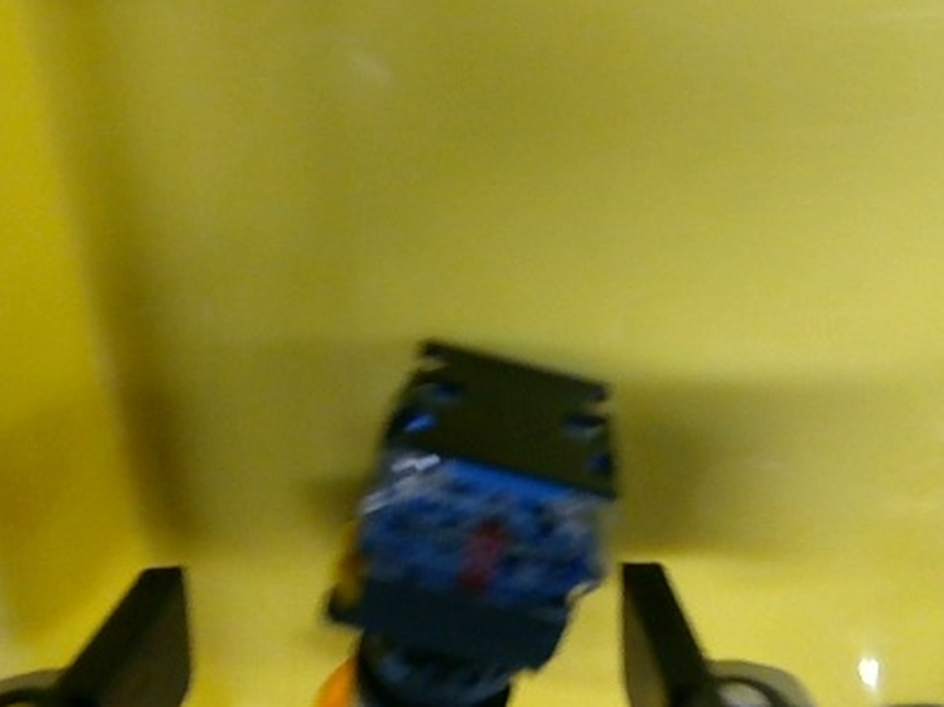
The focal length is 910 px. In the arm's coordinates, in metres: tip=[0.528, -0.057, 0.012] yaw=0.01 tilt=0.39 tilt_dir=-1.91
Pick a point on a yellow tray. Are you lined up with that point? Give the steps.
Yellow tray: at (731, 59)
Going straight down, the gripper lands at: (403, 595)
Gap right in the picture ≈ 0.048 m
Gap up in the picture ≈ 0.096 m
Picture right, in the arm's axes = (cos(yaw), sin(yaw)) = (cos(0.01), sin(0.01)) = (1.000, 0.010)
Picture up, in the arm's axes = (-sin(yaw), cos(yaw)) = (-0.010, 1.000)
Move = gap right × picture right + gap up × picture up = 0.048 × (1.000, 0.010) + 0.096 × (-0.010, 1.000) = (0.047, 0.096) m
Target = tip + move = (0.528, -0.057) + (0.047, 0.096) = (0.575, 0.039) m
Length of the move = √(0.047² + 0.096²) = 0.107 m
Lined up (within 0.02 m)? 0.107 ≥ 0.02, so no
